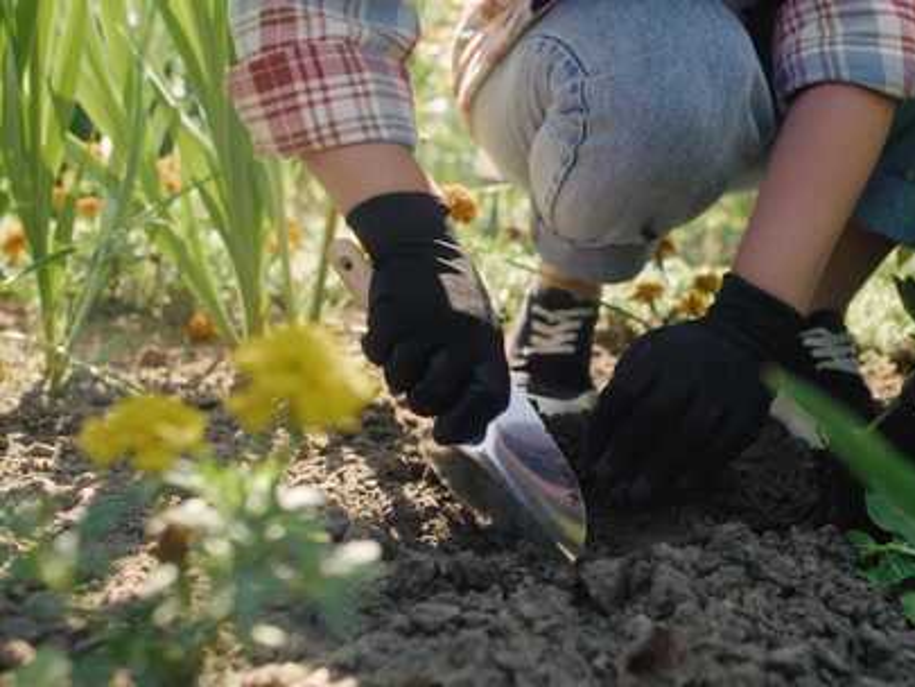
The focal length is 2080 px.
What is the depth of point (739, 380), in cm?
137.0
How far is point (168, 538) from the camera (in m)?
1.03
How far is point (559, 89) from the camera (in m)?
1.55
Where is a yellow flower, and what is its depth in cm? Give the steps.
Location: (299, 383)
Edges: (242, 374), (373, 389)
Span in the image = sqrt((373 - 242)^2 + (389 - 374)^2) = 132 px
Physical span ≈ 6.3 cm
Distance from the camera = focal length * physical span / span in the image = 2080 * 6.3 / 132 = 99.3 cm
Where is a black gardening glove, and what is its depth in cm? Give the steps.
Location: (430, 317)
Edges: (387, 195), (475, 439)
Span in the image = sqrt((475 - 387)^2 + (439 - 195)^2) = 259 px
Physical span ≈ 17.0 cm
Distance from the camera = focal length * physical span / span in the image = 2080 * 17.0 / 259 = 136.5 cm
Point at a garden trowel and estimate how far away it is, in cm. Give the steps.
Location: (502, 455)
Edges: (330, 247), (579, 554)
Span in the image = sqrt((579 - 330)^2 + (554 - 247)^2) = 395 px
Physical span ≈ 25.3 cm
Distance from the camera = focal length * physical span / span in the image = 2080 * 25.3 / 395 = 133.2 cm
